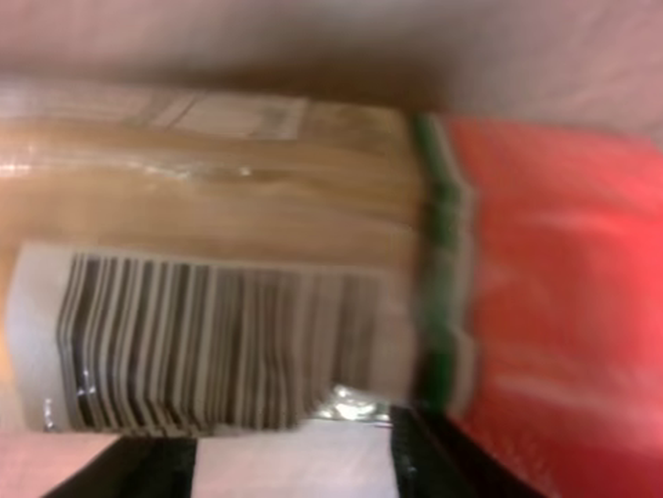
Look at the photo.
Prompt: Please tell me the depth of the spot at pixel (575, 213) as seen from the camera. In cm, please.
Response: 9.5cm.

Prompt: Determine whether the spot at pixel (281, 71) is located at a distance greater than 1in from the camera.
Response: Yes.

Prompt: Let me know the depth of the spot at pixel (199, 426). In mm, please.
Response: 72mm.

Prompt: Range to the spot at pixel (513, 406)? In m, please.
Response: 0.094m.

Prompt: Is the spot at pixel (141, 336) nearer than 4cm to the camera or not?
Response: No.

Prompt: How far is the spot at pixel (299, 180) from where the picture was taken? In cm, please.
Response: 8.5cm.

